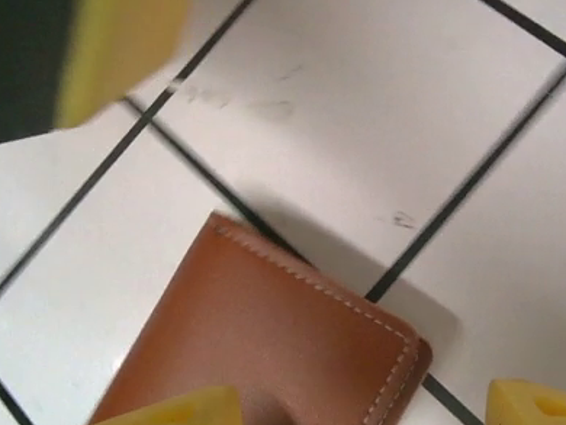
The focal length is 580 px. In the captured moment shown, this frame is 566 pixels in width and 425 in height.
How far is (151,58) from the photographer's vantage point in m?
0.117

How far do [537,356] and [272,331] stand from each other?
0.072 metres

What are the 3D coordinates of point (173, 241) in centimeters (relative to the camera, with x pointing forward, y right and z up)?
(19.2, -3.5, -0.9)

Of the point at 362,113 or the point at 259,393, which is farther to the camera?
the point at 362,113

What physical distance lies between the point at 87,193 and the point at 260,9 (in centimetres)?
8.7

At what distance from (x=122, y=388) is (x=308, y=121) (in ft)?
0.316

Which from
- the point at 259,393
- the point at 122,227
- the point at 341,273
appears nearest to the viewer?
the point at 259,393

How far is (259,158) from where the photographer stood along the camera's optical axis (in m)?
0.187

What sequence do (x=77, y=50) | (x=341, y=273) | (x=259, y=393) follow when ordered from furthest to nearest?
(x=341, y=273)
(x=259, y=393)
(x=77, y=50)

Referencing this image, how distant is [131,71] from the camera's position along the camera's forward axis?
11.2cm

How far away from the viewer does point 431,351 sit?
15.5 centimetres

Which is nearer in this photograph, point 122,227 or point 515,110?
point 515,110

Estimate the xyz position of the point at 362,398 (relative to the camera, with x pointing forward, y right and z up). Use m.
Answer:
(0.144, 0.020, -0.047)

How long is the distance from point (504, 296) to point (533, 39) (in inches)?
3.05

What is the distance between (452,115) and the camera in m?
0.168

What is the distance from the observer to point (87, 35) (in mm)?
96

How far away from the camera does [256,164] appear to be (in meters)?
0.187

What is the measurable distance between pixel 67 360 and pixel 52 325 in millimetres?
13

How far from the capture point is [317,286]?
153 millimetres

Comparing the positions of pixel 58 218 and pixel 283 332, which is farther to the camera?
pixel 58 218

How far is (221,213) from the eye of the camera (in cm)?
17.0

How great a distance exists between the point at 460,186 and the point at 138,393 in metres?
0.109

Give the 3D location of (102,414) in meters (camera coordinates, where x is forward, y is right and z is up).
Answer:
(0.170, -0.051, -0.057)
